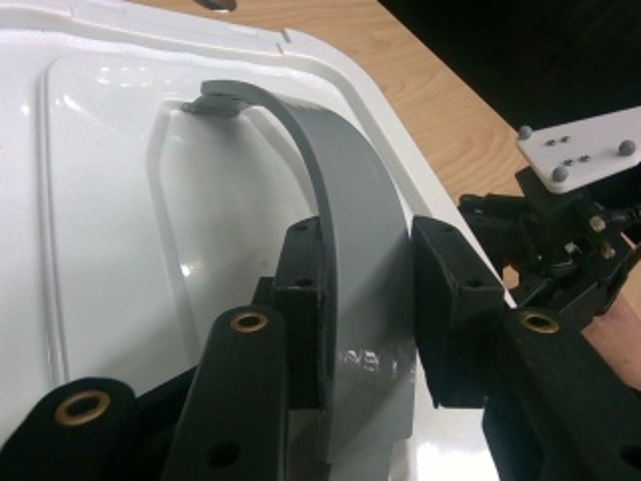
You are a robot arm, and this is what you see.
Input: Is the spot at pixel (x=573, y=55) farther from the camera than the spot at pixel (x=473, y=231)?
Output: yes
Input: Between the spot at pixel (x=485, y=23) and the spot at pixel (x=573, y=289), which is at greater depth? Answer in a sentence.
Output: The spot at pixel (x=485, y=23), it's more distant.
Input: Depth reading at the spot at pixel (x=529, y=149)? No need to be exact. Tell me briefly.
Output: Close to 23 cm.
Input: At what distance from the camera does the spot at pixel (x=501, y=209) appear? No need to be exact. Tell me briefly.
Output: 27 cm from the camera.
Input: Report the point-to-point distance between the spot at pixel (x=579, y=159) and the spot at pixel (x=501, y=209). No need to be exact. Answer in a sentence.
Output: It comes to 6 cm.
